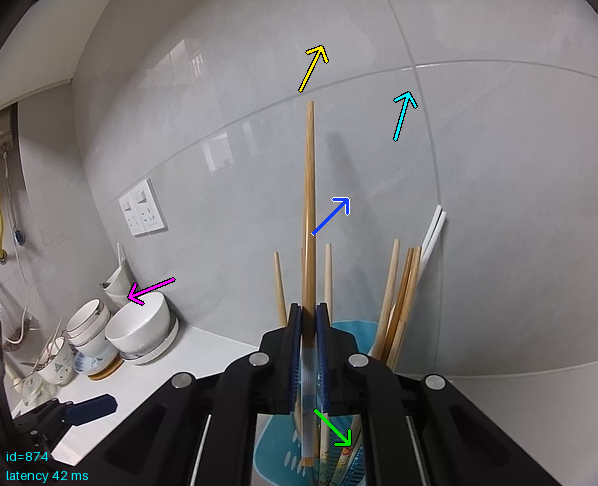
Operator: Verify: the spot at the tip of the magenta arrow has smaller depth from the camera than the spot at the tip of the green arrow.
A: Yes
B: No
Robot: B
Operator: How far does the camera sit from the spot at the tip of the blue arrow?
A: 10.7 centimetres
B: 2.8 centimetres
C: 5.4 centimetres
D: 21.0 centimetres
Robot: D
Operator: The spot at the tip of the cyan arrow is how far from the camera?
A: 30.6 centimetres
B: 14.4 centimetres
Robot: B
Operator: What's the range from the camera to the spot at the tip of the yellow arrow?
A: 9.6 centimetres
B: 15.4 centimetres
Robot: B
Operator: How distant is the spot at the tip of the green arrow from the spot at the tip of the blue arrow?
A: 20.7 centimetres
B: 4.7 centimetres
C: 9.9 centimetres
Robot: A
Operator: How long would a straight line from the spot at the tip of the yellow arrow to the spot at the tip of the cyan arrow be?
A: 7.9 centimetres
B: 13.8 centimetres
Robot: A
